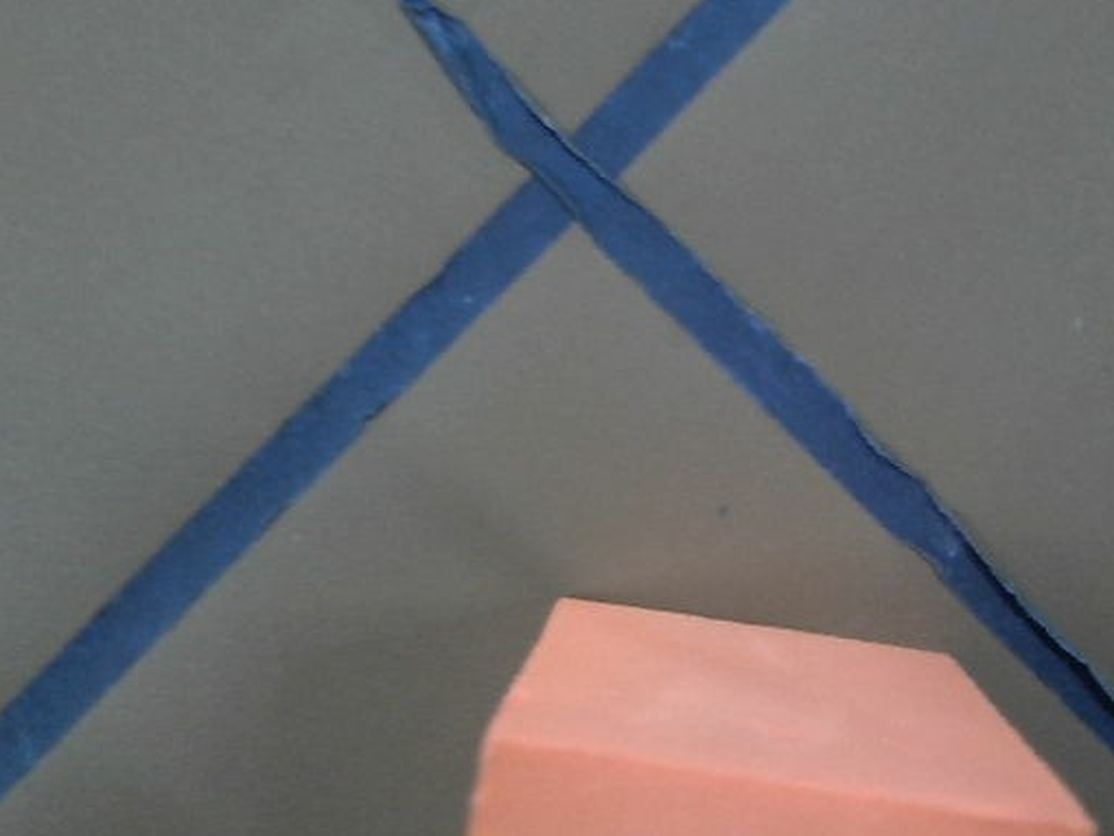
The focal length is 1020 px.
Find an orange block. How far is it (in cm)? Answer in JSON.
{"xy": [677, 753], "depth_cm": 10.4}
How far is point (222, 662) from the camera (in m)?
0.158
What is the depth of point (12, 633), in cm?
15.8
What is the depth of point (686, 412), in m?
0.158
